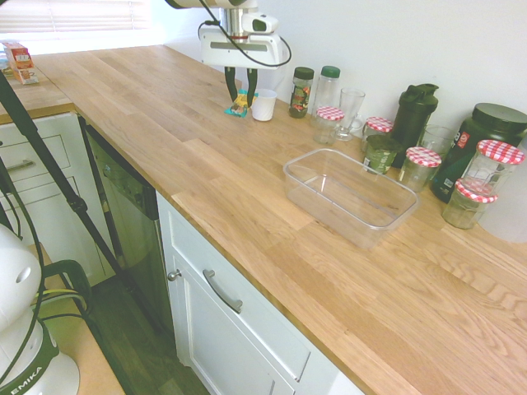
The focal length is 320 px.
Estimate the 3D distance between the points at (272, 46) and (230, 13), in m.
0.11
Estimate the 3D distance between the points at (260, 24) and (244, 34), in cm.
4.8
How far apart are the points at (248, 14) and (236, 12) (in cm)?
2.5
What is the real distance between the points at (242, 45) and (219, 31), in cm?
6.1
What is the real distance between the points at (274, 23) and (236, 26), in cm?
8.2
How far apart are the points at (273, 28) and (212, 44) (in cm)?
15.8
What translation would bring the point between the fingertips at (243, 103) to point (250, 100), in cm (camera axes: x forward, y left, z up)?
-2.2, -2.0, 0.0
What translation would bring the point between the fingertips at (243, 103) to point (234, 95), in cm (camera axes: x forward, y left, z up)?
-1.6, 2.2, 1.6
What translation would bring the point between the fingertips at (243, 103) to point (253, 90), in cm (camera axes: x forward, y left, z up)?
-3.0, -2.6, 2.2
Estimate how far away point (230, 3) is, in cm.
61.5
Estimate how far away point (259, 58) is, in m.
0.75
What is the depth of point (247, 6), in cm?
68.5
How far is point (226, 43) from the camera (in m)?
0.76
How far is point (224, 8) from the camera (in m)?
0.69
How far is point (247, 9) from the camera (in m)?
0.69
